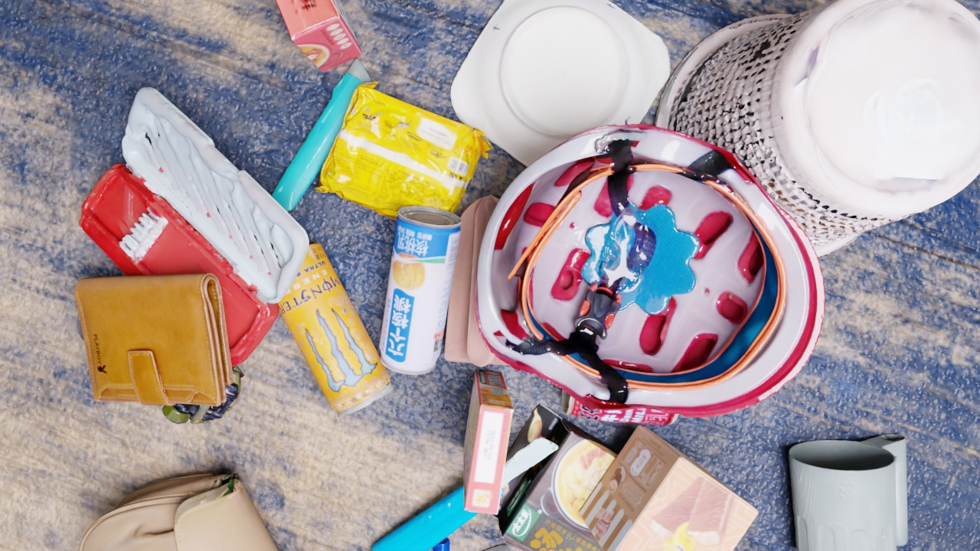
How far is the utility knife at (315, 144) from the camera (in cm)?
62.7
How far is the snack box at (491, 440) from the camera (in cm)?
56.8
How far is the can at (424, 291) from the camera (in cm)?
58.9
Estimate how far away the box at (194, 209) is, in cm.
58.2
